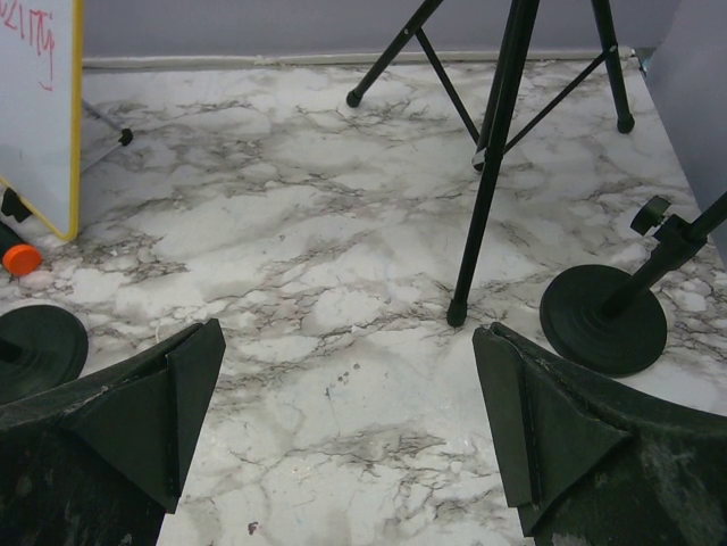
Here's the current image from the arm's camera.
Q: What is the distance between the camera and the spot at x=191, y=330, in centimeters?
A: 13.4cm
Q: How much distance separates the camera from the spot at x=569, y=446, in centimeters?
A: 8.3cm
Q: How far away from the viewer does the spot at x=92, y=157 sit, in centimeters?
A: 55.3cm
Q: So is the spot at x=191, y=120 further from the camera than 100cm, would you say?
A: no
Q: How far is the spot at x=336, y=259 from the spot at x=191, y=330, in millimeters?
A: 339mm
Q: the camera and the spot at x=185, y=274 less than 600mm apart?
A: yes
